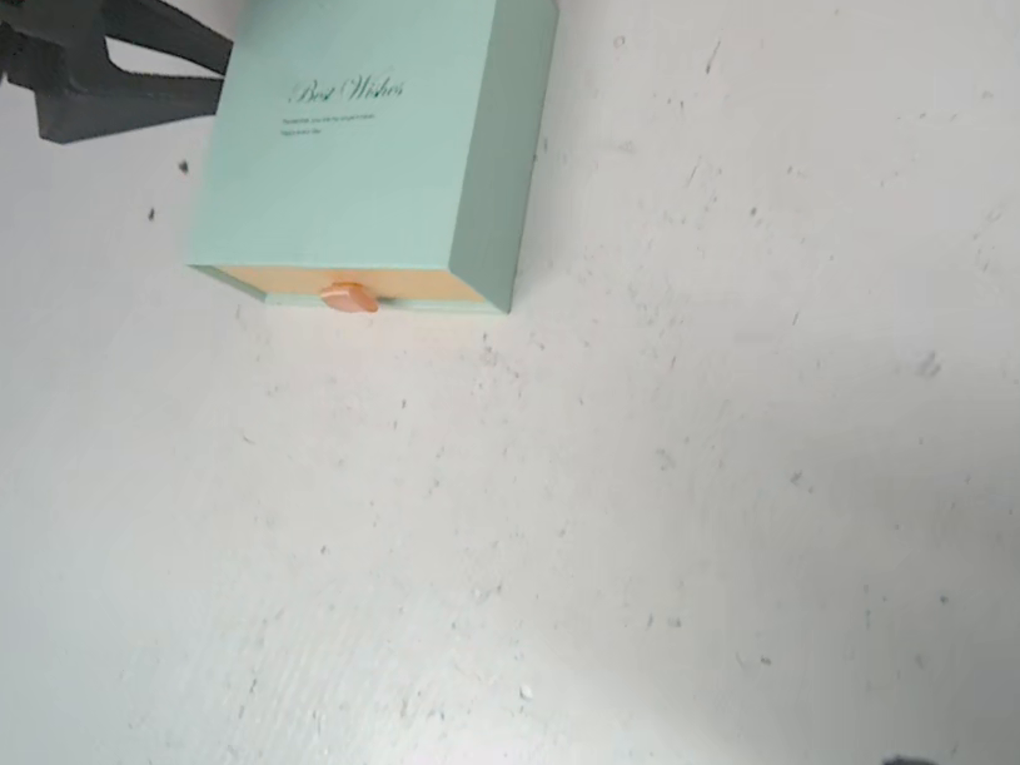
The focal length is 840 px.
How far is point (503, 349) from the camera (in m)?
0.229
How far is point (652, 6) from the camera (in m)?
0.236
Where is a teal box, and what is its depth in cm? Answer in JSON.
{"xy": [382, 98], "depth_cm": 23.2}
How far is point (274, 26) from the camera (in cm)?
25.9
